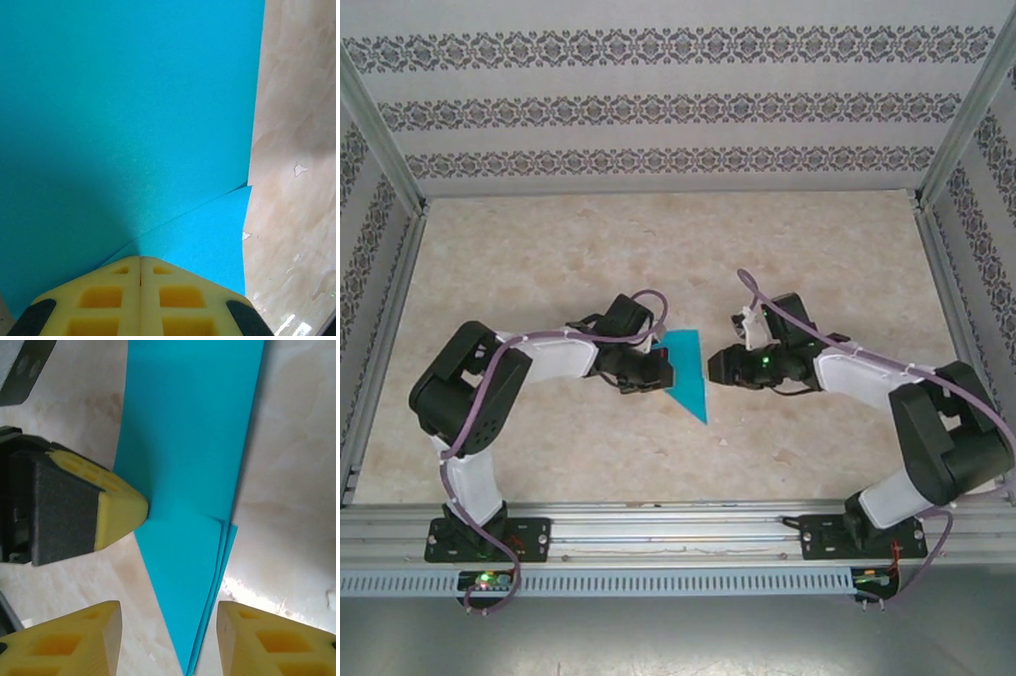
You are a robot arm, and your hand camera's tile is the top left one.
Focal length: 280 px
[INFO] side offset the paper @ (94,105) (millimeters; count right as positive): -12
